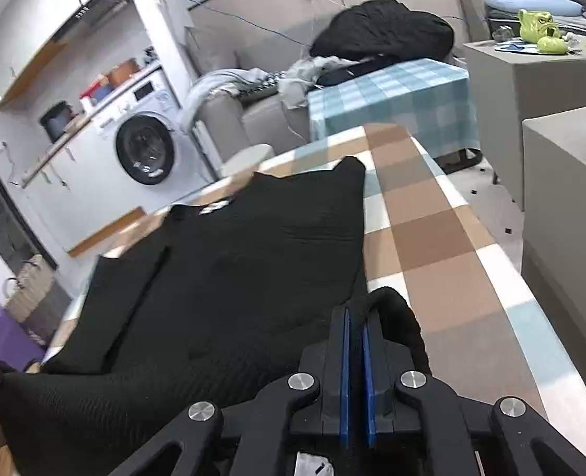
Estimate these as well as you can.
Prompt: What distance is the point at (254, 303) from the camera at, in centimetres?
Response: The point at (254, 303) sits about 31.4 centimetres away.

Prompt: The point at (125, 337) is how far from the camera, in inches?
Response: Looks like 14.5 inches.

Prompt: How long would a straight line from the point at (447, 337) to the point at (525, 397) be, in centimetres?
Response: About 7.6 centimetres.

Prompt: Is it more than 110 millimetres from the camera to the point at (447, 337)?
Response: Yes

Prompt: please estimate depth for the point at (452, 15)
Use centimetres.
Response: Roughly 207.7 centimetres from the viewpoint.

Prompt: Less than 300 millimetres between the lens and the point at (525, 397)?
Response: Yes

